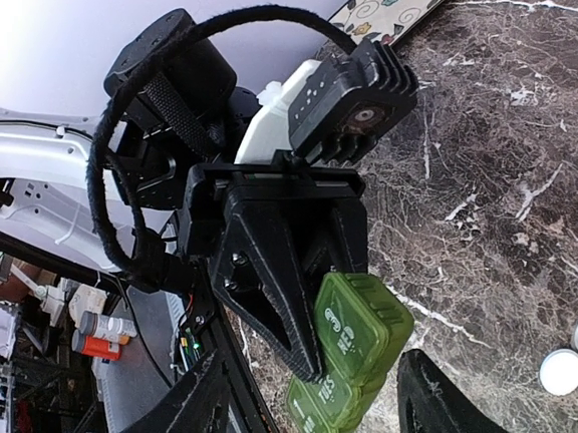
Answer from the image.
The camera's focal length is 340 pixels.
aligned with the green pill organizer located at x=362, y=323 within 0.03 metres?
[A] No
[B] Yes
[B]
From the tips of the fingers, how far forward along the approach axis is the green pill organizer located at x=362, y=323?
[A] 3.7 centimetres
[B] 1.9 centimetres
[B]
